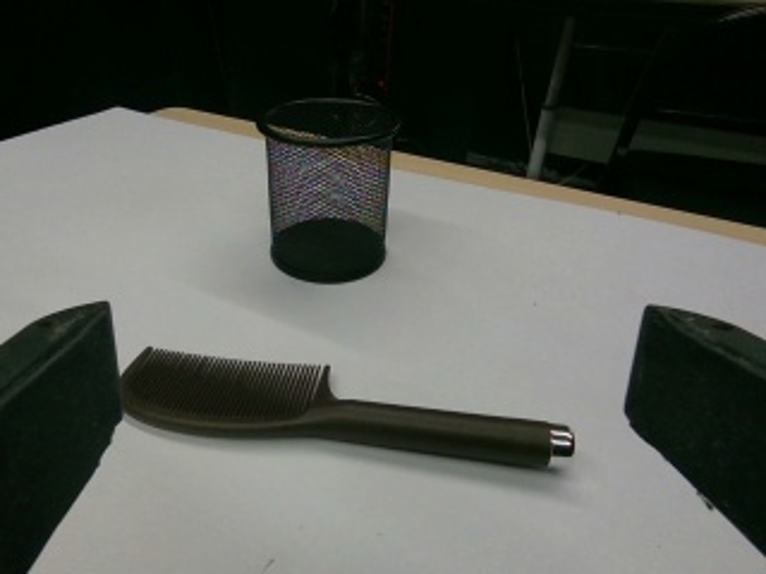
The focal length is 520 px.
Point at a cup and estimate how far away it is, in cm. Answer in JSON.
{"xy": [333, 147], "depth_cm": 29.3}
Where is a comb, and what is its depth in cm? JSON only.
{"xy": [190, 393], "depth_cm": 25.9}
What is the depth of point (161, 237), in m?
0.397
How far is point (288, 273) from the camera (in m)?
0.354
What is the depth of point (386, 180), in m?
0.333
